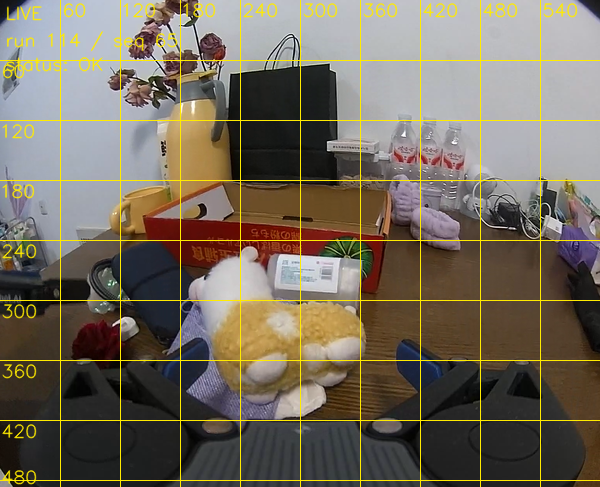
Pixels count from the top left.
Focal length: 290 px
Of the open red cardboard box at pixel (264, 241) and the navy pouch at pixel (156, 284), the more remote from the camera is the open red cardboard box.
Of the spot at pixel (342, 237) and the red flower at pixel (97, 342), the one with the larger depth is the spot at pixel (342, 237).
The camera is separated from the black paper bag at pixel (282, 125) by 62.0 centimetres.
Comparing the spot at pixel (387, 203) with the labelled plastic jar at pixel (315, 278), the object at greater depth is the spot at pixel (387, 203).
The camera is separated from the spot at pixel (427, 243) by 43.8 centimetres.
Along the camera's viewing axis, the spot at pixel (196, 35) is 63.6 centimetres out.
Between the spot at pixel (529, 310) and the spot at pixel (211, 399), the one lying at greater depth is the spot at pixel (529, 310).
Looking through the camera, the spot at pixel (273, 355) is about 14.9 centimetres away.
